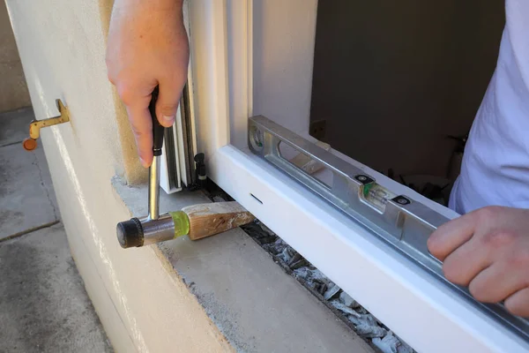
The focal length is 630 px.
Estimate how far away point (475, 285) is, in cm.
48.9
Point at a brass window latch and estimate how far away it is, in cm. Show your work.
Pixel: (45, 123)
Endpoints: (23, 146), (65, 107)
Size in pixels = sqrt((65 - 23)^2 + (146 - 107)^2) = 57 px
Physical size: about 9.5 cm
Depth = focal length * physical size / size in pixels = 630 * 9.5 / 57 = 105.0 cm
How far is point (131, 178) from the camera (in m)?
0.80
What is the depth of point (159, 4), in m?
0.56
